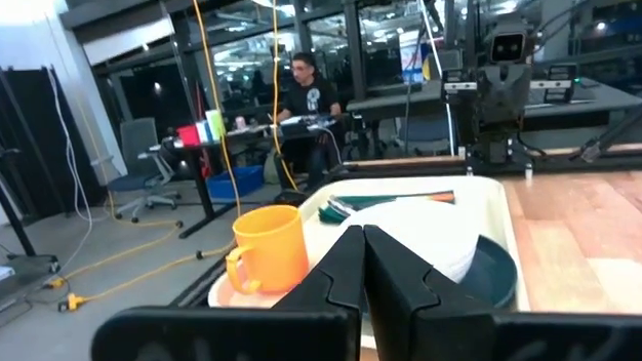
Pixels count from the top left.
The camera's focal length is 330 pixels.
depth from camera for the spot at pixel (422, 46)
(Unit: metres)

It's roughly 1.29 meters from the lens.

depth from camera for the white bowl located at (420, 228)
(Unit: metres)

It's roughly 0.41 meters from the lens.

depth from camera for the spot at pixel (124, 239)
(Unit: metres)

It's roughly 3.00 meters from the lens.

